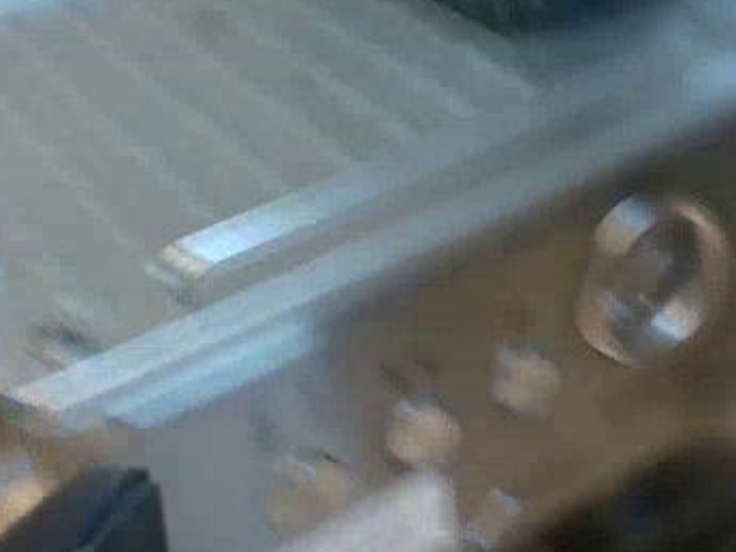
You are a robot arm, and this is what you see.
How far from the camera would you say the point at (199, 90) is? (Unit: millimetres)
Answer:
Relative to the camera, the point at (199, 90) sits at a depth of 346 mm.
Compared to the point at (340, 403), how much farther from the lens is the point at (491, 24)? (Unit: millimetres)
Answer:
Along the viewing axis, the point at (491, 24) lies beyond the point at (340, 403) by 83 mm.
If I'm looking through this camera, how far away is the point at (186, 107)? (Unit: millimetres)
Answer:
Looking through the camera, the point at (186, 107) is about 338 mm away.
